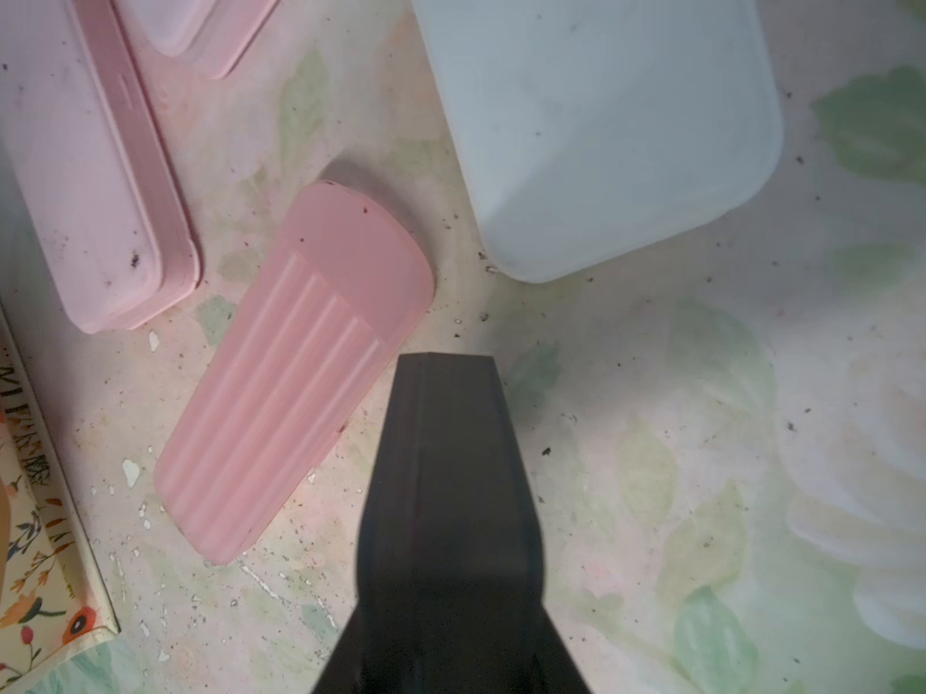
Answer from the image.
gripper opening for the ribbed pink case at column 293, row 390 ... 0.079m
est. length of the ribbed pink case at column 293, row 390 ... 0.224m
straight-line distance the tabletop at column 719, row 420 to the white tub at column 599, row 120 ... 0.107m
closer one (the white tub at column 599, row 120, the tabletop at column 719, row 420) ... the white tub
